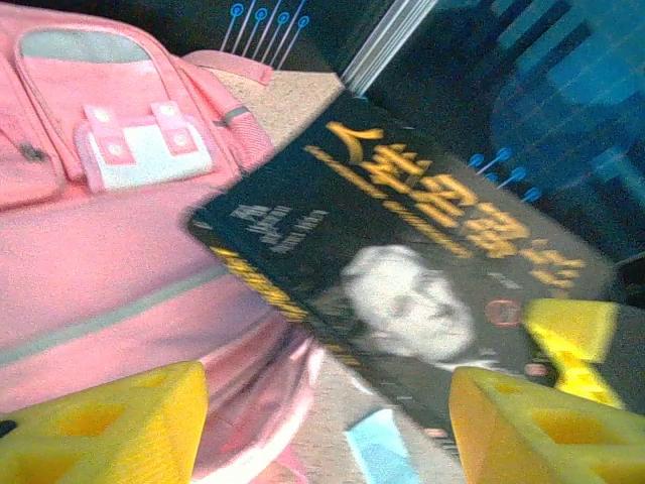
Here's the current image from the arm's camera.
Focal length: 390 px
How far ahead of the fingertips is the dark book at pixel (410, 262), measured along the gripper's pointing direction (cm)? Approximately 13 centimeters
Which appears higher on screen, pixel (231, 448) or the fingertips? The fingertips
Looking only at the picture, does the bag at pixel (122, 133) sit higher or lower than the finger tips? Higher
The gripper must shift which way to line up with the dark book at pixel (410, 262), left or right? Right
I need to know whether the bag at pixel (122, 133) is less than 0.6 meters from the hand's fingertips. Yes
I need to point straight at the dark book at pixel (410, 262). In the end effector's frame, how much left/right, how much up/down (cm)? Right by 5 centimeters; down by 4 centimeters
